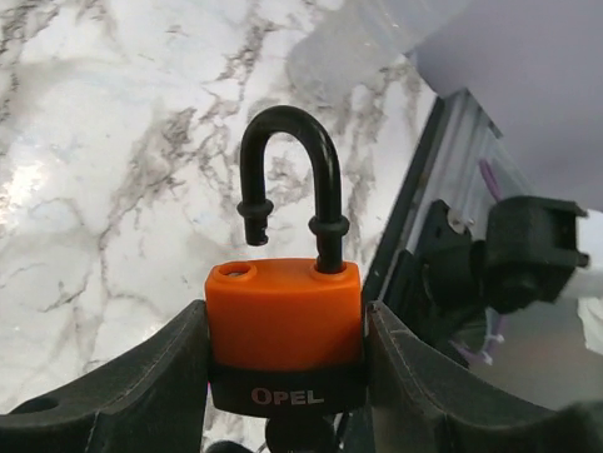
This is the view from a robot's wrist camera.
For the orange padlock at (x=283, y=308) versus the marble table at (x=58, y=133), closer to the camera is the orange padlock.
Of the key at (x=303, y=436) and point (x=532, y=63), the one sitting further away is point (x=532, y=63).
The range from the camera to point (x=412, y=317) is 460mm.
The camera sees point (x=184, y=381) at a depth of 105mm.
